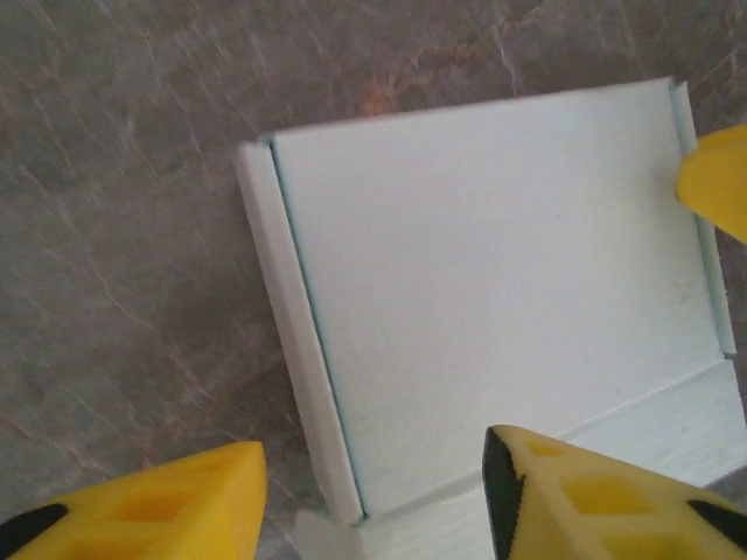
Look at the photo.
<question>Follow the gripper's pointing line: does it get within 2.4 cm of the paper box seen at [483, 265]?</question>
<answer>no</answer>
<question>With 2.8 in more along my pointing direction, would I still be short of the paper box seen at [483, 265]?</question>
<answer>no</answer>
